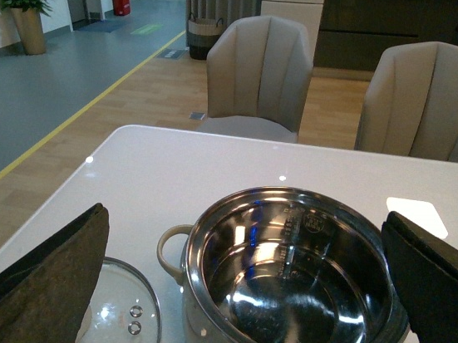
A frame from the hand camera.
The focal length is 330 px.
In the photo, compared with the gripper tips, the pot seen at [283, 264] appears lower.
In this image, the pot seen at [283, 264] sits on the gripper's right.
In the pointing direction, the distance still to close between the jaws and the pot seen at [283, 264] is 0.238 metres.
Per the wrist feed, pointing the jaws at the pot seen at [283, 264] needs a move down.
